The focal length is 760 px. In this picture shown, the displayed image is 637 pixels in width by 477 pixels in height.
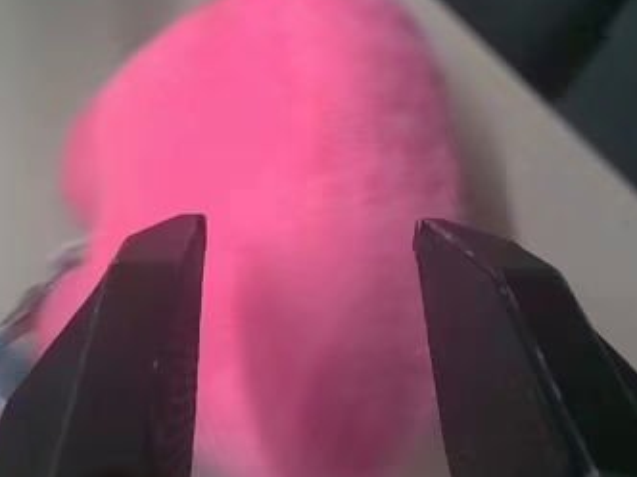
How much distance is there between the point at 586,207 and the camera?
5.95 inches

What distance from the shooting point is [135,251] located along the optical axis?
8.2 cm

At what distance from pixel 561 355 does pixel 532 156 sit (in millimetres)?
91

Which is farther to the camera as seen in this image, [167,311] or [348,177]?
[348,177]

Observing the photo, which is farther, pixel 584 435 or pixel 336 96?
pixel 336 96

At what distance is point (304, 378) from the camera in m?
0.105

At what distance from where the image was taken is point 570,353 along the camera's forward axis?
0.225 feet

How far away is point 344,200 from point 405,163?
0.058 ft

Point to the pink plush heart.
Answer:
(281, 286)

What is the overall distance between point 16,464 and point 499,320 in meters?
0.045

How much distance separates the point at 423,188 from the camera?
0.425 feet

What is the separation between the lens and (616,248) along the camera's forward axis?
0.149 meters

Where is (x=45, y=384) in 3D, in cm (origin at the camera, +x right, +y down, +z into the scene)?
(-2.4, 1.3, 6.6)

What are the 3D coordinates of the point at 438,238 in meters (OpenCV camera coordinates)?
(0.014, 0.000, 0.092)

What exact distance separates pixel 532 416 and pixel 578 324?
1.1 cm

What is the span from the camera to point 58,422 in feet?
0.200

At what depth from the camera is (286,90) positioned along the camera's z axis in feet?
0.417
